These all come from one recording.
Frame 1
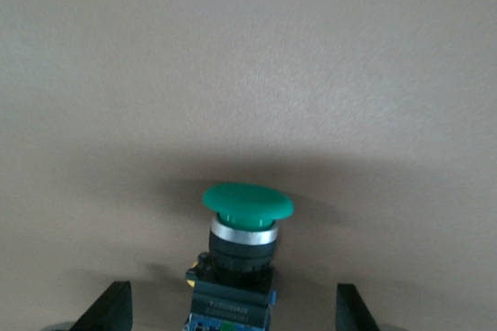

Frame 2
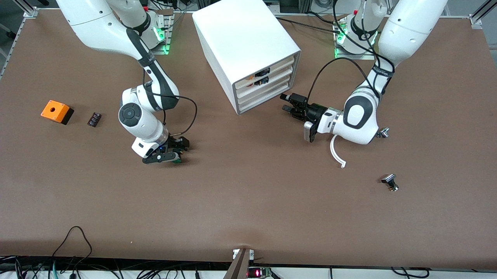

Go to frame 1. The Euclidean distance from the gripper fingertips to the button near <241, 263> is 25 millimetres.
